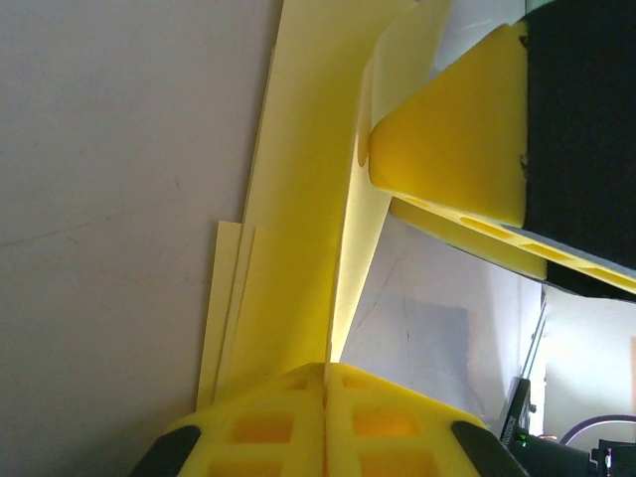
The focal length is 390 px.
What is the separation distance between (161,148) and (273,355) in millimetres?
56

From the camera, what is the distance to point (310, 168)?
0.105 metres

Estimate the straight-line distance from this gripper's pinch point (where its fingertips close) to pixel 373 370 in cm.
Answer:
5.5

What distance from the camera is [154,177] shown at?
0.070 m

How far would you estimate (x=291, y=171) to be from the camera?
0.325 feet

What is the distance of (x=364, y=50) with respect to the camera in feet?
0.399

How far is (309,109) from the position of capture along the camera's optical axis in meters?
0.103

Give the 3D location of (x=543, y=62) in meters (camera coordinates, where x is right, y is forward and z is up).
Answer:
(0.038, 0.065, 0.029)

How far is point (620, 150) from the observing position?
61mm

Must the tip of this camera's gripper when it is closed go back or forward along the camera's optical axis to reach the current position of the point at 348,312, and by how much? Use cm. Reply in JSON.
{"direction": "forward", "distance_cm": 3.0}

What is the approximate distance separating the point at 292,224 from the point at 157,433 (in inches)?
2.14

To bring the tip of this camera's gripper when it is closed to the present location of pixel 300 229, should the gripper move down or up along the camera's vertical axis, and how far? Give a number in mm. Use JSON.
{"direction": "up", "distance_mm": 37}

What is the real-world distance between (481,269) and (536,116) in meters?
0.219

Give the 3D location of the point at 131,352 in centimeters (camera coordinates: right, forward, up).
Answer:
(-3.3, 6.8, -2.0)

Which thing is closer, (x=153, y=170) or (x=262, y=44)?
(x=153, y=170)

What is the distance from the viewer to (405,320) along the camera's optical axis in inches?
6.50

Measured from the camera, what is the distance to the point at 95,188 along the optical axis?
6.2cm

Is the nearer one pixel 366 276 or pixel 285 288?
pixel 285 288

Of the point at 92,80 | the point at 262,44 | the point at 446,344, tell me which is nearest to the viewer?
the point at 92,80

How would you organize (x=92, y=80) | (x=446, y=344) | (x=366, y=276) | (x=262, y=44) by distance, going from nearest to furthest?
(x=92, y=80), (x=262, y=44), (x=366, y=276), (x=446, y=344)

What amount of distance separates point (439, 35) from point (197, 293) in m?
0.157

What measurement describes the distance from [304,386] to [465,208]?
0.047 metres

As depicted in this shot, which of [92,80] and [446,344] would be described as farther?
[446,344]

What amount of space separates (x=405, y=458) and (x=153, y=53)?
7.8 cm

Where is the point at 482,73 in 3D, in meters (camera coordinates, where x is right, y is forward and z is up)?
(0.029, 0.069, 0.030)

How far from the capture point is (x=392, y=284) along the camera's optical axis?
0.152m

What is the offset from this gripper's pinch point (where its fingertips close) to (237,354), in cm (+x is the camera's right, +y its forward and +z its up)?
(-2.0, -0.6, 0.9)
